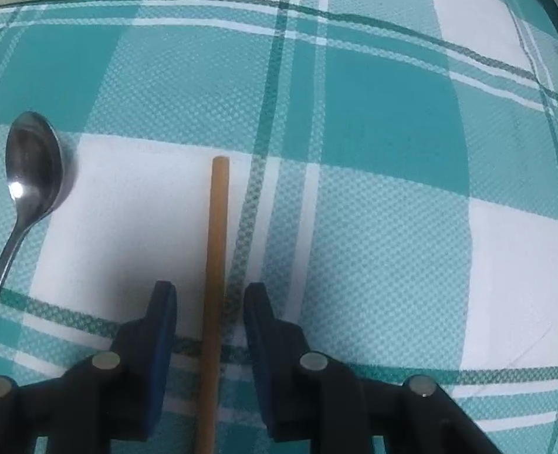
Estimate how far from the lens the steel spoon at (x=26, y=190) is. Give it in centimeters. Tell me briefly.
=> From where the picture was taken, the steel spoon at (x=26, y=190) is about 11.4 centimeters away.
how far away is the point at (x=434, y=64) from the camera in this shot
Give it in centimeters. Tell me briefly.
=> Measured from the camera, the point at (x=434, y=64) is 17.0 centimeters away.
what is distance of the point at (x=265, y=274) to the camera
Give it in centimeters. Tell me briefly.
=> The distance from the camera to the point at (x=265, y=274) is 13.0 centimeters.
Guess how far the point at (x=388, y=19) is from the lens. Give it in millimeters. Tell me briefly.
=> The camera sees the point at (x=388, y=19) at a depth of 176 millimeters.
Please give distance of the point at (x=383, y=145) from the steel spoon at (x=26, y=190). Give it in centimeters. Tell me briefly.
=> The distance separating the point at (x=383, y=145) and the steel spoon at (x=26, y=190) is roughly 14.9 centimeters.
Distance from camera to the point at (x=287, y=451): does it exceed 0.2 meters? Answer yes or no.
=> no
